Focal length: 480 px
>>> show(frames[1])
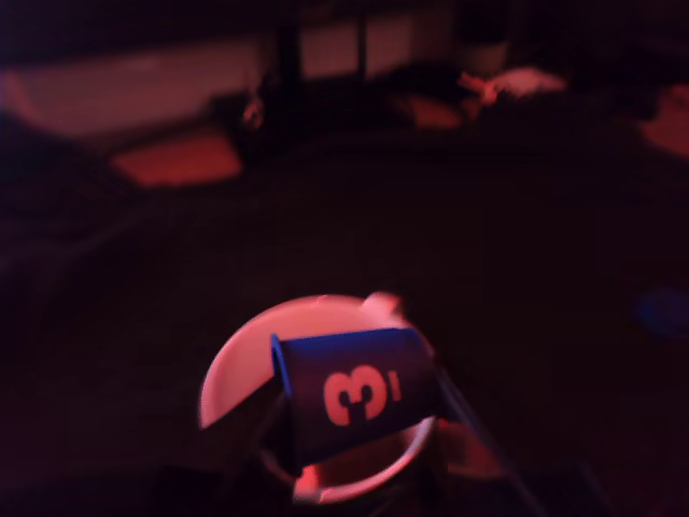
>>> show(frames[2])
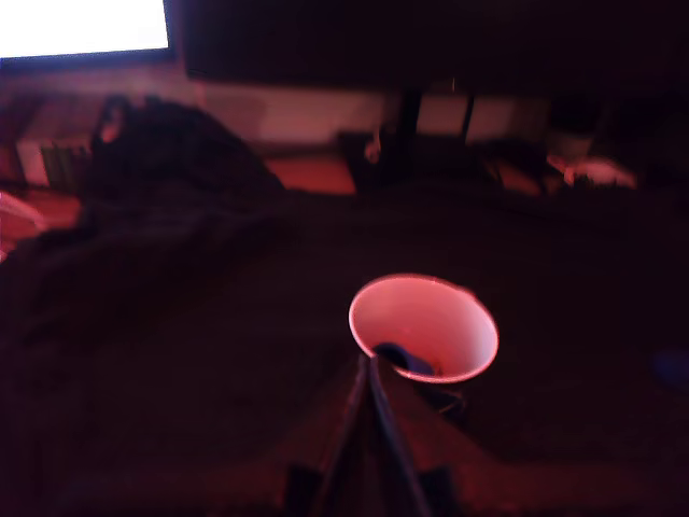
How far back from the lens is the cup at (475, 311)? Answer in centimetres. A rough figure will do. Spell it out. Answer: twenty-eight centimetres
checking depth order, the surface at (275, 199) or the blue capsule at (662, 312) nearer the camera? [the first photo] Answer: the blue capsule at (662, 312)
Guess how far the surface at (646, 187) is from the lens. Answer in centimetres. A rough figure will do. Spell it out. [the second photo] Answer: sixty-one centimetres
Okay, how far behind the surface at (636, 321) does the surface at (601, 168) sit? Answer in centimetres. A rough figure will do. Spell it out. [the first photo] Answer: twelve centimetres
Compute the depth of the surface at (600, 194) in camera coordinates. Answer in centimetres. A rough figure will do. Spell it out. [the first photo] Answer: thirty-eight centimetres
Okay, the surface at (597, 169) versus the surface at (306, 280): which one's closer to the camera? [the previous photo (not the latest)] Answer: the surface at (306, 280)
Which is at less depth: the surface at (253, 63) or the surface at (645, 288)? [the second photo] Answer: the surface at (645, 288)
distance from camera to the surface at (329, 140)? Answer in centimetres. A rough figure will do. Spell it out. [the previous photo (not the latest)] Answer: forty-two centimetres
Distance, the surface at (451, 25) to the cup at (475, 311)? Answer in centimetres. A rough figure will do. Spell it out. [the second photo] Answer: thirty-seven centimetres
